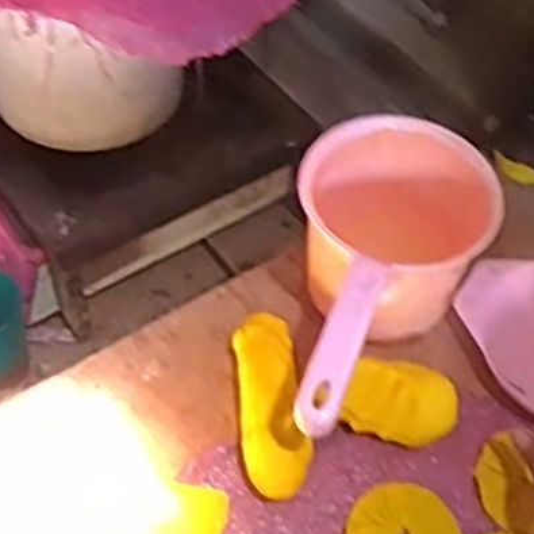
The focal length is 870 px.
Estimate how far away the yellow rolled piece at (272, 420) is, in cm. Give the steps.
Edges: (250, 314), (287, 499)
Physical size ≈ 13.5 cm
Size in the image = √((287 − 250)² + (499 − 314)²) = 189 px
Distance from the camera = focal length × physical size / size in the image = 870 × 13.5 / 189 = 62.1 cm
